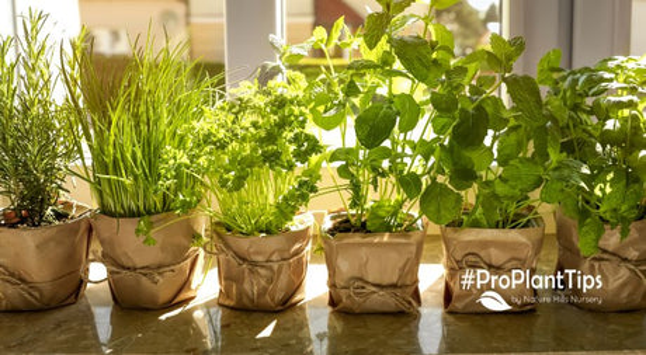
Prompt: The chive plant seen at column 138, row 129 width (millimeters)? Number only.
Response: 150

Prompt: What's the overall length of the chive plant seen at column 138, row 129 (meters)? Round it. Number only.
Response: 0.23

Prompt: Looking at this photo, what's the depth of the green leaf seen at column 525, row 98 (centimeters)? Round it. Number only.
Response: 129

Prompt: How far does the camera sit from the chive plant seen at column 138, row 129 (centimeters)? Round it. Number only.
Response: 142

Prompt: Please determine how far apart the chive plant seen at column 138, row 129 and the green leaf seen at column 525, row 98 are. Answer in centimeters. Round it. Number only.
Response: 44

